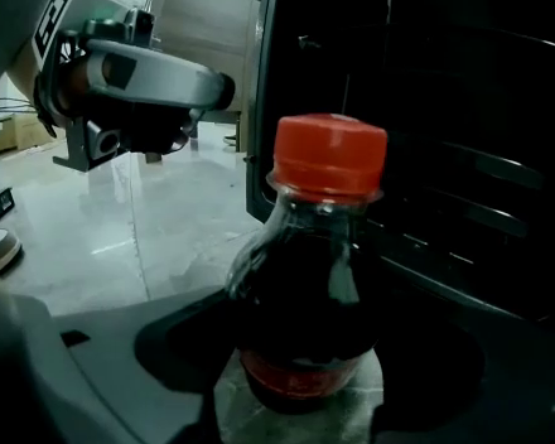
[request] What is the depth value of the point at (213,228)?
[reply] It's about 0.288m away.
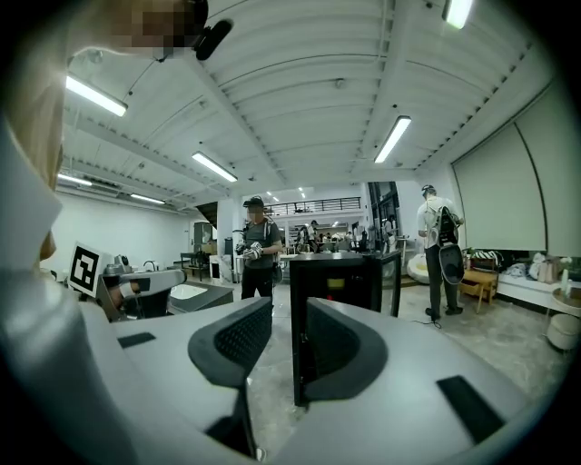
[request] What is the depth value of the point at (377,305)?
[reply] It's about 0.492m away.
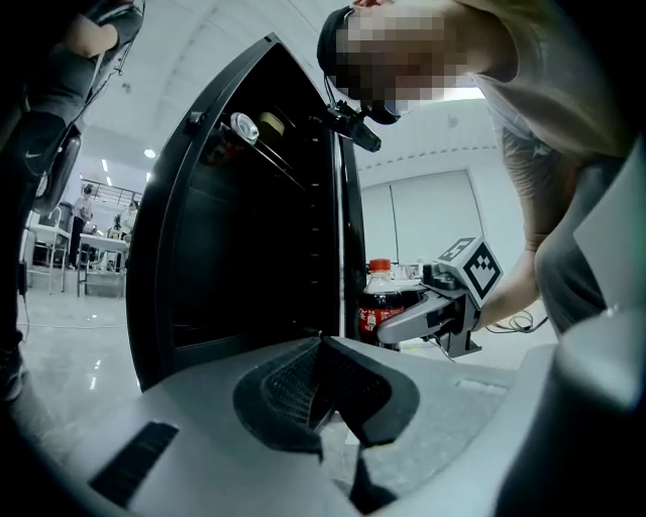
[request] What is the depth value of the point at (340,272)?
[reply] It's about 0.368m away.
